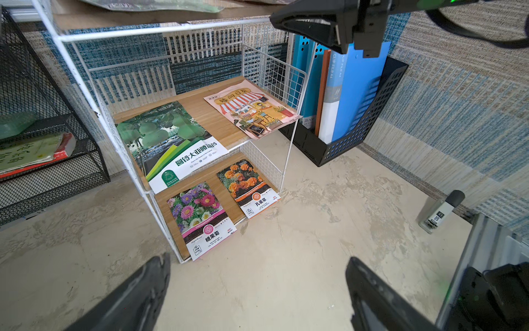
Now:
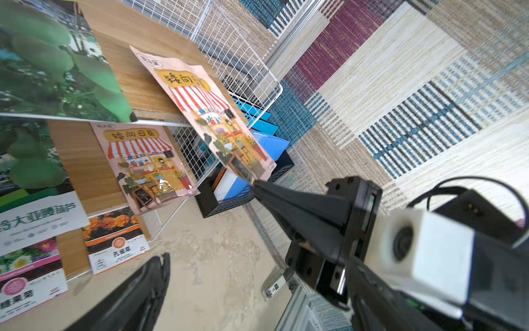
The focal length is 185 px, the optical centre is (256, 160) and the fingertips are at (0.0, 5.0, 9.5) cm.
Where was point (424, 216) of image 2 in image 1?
out of view
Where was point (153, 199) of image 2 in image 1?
[264, 128]
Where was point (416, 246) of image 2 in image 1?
out of view
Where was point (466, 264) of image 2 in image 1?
out of view
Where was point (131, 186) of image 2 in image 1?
[245, 125]
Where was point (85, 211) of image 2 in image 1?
[223, 145]
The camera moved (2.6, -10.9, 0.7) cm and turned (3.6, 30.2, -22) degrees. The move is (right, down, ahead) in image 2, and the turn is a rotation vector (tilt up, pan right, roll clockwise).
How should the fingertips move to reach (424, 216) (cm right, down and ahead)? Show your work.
In image 1: out of view, so can't triangulate
Estimated depth ~ 8.6 cm
Right of the camera ~ 7.9 cm
Down from the camera ~ 2.4 cm
Offset = (right, down, depth) - fingertips = (7.9, 2.4, 8.6) - (0.0, 5.0, 9.5) = (7.9, -2.6, -0.9) cm
If I closed now, would that point be between the fingertips? no
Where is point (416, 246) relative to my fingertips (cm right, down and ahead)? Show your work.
In image 1: out of view, so can't triangulate
Estimated depth ~ 8.3 cm
Right of the camera ~ 7.3 cm
Down from the camera ~ 3.6 cm
Offset = (right, down, depth) - fingertips = (7.3, 3.6, 8.3) - (0.0, 5.0, 9.5) = (7.3, -1.4, -1.2) cm
If I closed now, would that point be between the fingertips? no
